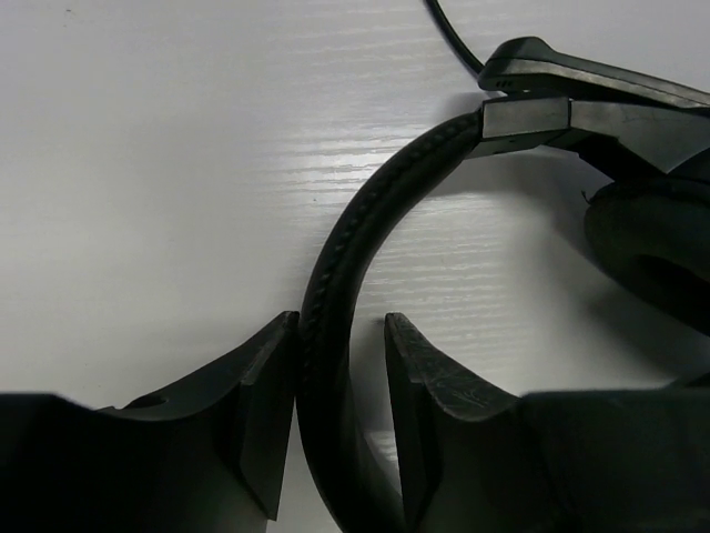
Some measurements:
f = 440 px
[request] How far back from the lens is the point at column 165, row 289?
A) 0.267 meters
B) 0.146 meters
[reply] B
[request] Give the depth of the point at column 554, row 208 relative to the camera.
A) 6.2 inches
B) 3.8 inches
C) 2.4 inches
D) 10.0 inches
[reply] A
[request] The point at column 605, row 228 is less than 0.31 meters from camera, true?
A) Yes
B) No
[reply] A
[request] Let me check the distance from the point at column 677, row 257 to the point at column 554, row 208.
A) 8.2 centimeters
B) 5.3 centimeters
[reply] B
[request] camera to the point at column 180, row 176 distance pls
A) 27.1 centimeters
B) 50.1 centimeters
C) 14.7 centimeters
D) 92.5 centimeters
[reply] C
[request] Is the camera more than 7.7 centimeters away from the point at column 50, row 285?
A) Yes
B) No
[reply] A
